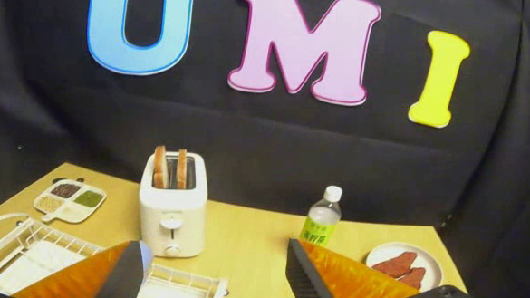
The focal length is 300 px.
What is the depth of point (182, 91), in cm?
71.6
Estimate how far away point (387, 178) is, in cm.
73.0
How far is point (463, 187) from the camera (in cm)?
72.0
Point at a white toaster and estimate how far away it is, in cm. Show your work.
Location: (173, 210)
Edges: (139, 202), (207, 202)
Apparent size = 207 − 139 = 68 px
True size ≈ 11.2 cm
Depth = focal length × true size / apparent size = 300 × 11.2 / 68 = 49.4 cm
